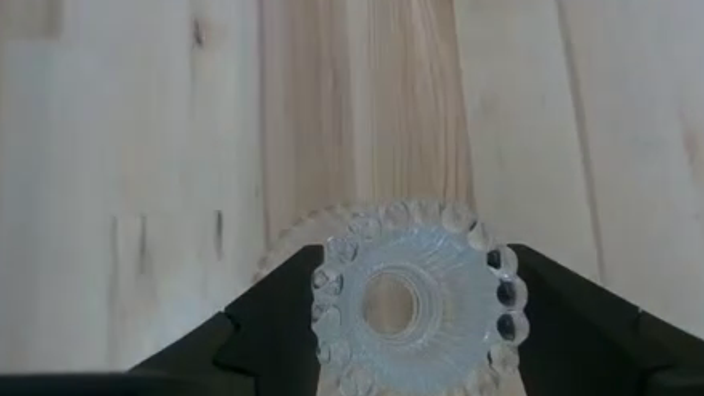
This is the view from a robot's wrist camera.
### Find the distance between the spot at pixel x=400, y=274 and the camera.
0.103 meters.

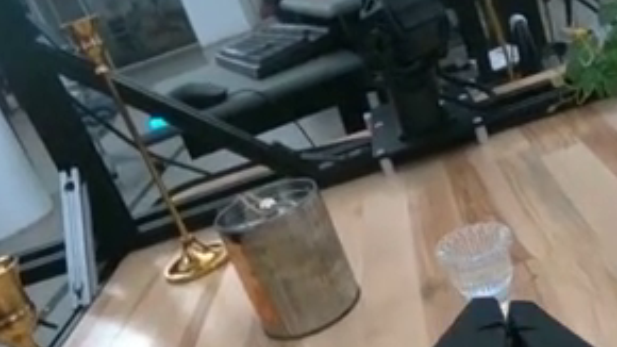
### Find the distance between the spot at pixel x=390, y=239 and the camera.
0.600 meters.

